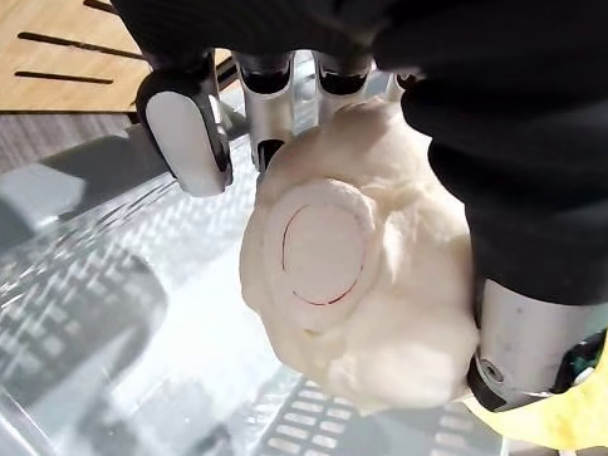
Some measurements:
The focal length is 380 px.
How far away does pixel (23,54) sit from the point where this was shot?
about 596 mm
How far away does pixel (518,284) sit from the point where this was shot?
about 70 mm
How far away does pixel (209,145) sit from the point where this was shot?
about 117 mm
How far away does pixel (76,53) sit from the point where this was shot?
about 656 mm
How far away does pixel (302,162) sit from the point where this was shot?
about 110 mm
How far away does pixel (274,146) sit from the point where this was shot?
about 160 mm
